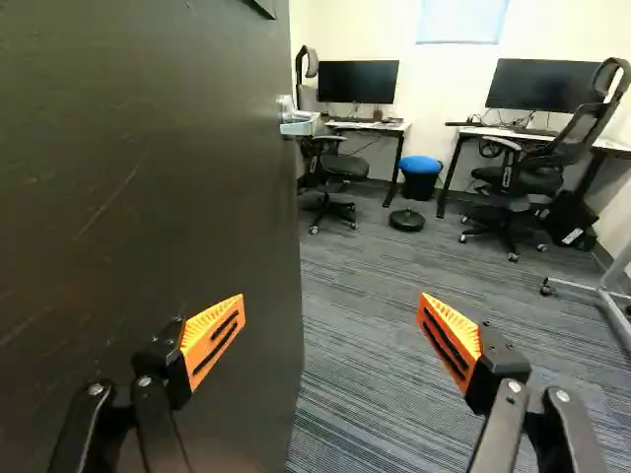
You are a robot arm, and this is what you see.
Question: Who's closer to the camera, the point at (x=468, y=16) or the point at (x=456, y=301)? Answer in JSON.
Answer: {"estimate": "point at (x=456, y=301)"}

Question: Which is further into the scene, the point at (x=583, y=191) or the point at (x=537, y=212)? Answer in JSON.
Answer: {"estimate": "point at (x=537, y=212)"}

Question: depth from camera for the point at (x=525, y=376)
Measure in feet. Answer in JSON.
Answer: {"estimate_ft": 0.4}

